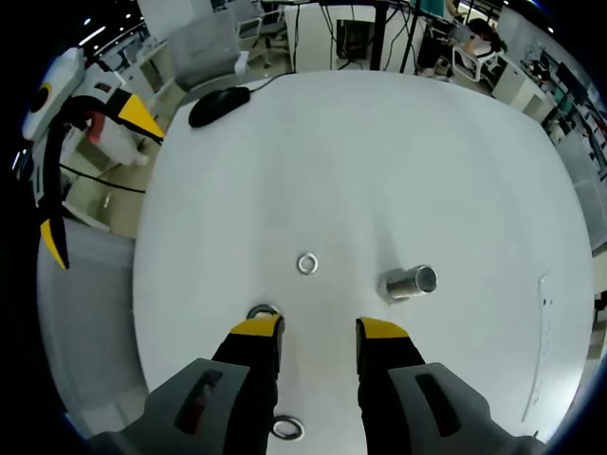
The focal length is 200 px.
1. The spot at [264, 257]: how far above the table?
Relative to the table, the height of the spot at [264, 257] is 0 millimeters.
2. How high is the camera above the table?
The lens's height over the table is 177 millimeters.
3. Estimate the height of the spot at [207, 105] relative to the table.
Measured up from the table, the spot at [207, 105] is at 28 millimeters.
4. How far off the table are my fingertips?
To bring its tips level with the table, the hand must descend 38 millimeters.
